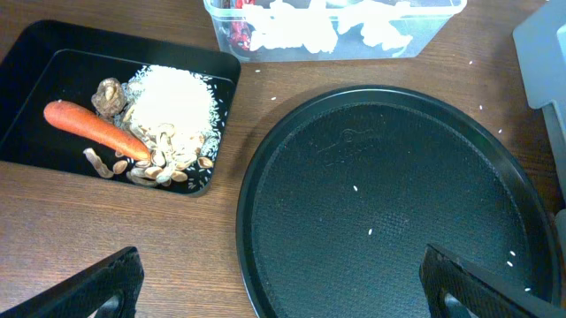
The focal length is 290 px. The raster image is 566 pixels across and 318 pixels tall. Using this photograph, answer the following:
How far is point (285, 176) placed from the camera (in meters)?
0.347

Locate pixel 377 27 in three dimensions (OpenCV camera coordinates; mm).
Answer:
(117, -167, 360)

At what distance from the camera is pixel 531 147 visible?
39.7cm

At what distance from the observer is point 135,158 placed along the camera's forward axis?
31.6cm

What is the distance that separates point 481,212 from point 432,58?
0.785ft

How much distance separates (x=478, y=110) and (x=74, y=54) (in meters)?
0.569

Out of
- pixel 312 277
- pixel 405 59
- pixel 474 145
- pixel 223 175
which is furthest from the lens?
pixel 405 59

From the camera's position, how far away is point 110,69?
14.86 inches

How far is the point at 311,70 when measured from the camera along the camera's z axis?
410 mm

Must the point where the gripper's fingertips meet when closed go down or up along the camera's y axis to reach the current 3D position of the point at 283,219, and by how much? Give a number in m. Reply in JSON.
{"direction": "down", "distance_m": 0.034}

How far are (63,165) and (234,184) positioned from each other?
197mm

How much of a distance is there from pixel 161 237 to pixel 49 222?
0.120 meters

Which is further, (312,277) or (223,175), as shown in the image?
(223,175)

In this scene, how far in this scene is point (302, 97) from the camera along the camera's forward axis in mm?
392

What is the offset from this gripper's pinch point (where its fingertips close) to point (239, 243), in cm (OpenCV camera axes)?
(-4.6, 5.3, 20.1)

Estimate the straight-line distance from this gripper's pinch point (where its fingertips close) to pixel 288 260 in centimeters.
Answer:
23.0

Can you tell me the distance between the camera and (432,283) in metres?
0.089

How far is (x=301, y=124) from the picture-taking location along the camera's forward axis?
0.369 m

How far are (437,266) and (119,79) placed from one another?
0.410 meters

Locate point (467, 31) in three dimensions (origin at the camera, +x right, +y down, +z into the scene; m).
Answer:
(0.302, -0.213, 0.470)

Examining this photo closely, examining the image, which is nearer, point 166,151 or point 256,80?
point 166,151

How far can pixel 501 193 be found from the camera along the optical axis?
0.363 meters

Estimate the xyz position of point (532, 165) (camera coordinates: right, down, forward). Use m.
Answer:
(0.338, 0.008, 0.387)

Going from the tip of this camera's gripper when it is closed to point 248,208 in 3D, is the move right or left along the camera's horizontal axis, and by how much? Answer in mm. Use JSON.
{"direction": "left", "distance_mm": 39}

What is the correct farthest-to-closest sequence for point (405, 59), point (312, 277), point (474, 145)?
point (405, 59)
point (474, 145)
point (312, 277)

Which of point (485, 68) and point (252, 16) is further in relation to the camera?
point (485, 68)

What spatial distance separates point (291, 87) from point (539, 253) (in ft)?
1.183
